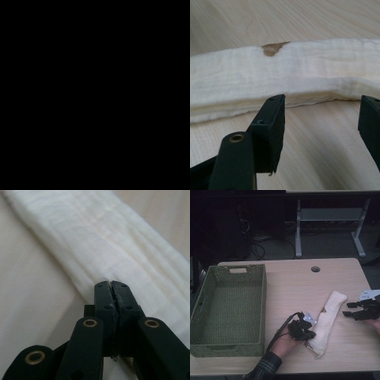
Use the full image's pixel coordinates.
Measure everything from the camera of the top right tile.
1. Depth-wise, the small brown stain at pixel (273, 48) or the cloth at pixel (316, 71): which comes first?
Should be the cloth.
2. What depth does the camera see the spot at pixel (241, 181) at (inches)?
That's 1.9 in.
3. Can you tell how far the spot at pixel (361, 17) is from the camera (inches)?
7.8 in or so.
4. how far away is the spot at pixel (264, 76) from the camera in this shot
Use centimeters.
14.6 cm, roughly.
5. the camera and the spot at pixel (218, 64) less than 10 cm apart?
No
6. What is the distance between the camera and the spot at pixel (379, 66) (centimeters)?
That's 13.7 cm.
